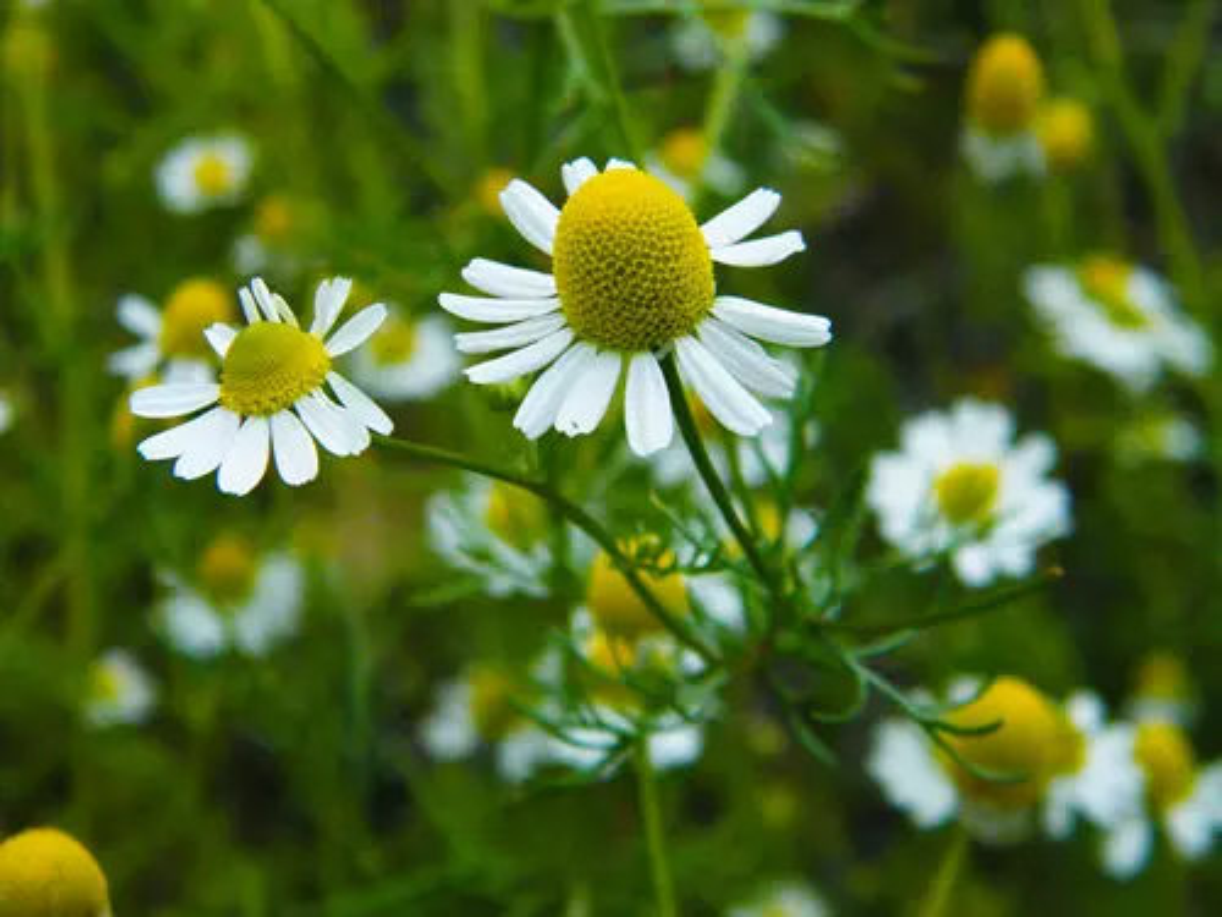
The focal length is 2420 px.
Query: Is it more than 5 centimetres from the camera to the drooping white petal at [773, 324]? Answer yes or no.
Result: Yes
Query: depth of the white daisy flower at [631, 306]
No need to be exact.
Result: Approximately 13 centimetres
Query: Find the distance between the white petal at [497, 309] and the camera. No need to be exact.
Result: Approximately 13 centimetres
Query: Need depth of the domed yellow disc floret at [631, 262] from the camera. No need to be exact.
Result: Approximately 13 centimetres
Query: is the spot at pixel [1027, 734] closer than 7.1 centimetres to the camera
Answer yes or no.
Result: No
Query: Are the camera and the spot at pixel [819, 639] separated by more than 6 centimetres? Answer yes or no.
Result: Yes
